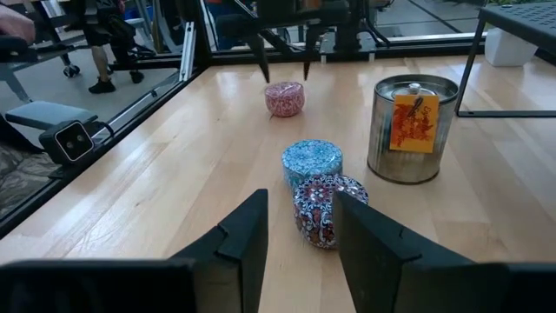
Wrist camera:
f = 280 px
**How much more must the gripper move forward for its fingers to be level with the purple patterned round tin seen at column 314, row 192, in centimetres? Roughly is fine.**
12 cm or so.

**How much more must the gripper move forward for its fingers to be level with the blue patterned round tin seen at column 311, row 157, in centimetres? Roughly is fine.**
17 cm or so.

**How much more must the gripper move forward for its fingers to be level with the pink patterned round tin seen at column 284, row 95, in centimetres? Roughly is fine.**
33 cm or so.

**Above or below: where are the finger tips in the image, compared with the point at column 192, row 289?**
The finger tips appear above the point at column 192, row 289 in the image.

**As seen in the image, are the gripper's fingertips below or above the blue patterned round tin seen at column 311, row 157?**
In the image, the gripper's fingertips are below the blue patterned round tin seen at column 311, row 157.

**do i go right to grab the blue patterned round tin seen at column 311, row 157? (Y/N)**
Y

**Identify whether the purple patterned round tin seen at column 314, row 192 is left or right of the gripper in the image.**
The purple patterned round tin seen at column 314, row 192? right.

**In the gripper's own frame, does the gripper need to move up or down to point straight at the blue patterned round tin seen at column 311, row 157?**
For pointing at the blue patterned round tin seen at column 311, row 157, the required vertical shift in the end effector's frame is down.

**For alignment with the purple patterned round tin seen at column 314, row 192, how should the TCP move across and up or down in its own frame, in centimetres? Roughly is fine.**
You'd move 2 cm to the right and 6 cm down.

